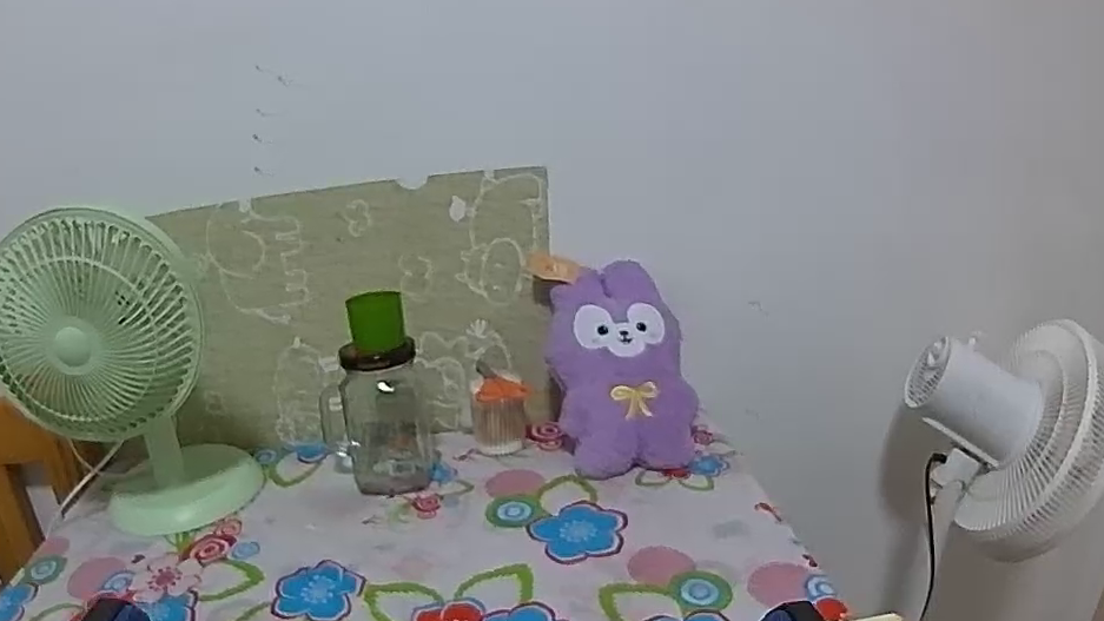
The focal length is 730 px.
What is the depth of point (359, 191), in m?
0.736
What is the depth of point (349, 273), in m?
0.767
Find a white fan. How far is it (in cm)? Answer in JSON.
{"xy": [1037, 424], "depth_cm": 60.7}
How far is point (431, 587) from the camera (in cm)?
55.2
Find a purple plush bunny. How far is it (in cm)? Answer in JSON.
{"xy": [612, 350], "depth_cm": 68.5}
